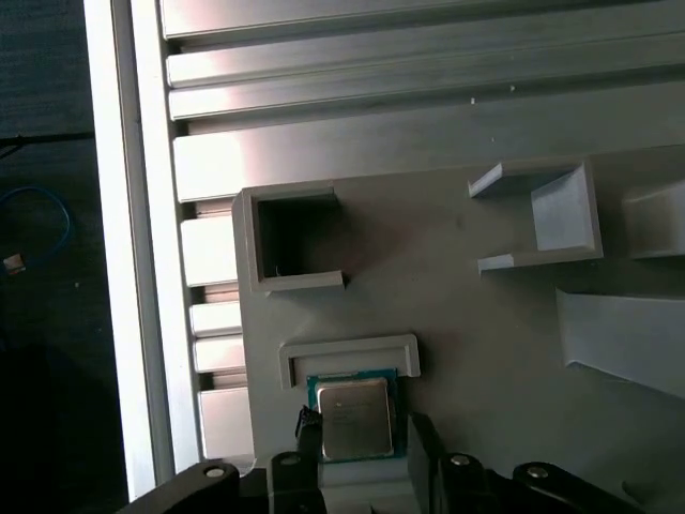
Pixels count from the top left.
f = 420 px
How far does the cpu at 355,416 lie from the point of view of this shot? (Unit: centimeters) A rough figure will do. 17 cm.
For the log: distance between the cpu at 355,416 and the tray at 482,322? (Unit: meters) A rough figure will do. 0.07 m.
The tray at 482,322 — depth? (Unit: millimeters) 187 mm.
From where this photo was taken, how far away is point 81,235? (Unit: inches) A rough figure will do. 42 in.
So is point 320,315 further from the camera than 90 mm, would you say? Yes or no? Yes.
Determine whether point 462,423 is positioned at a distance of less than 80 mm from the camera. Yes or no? No.
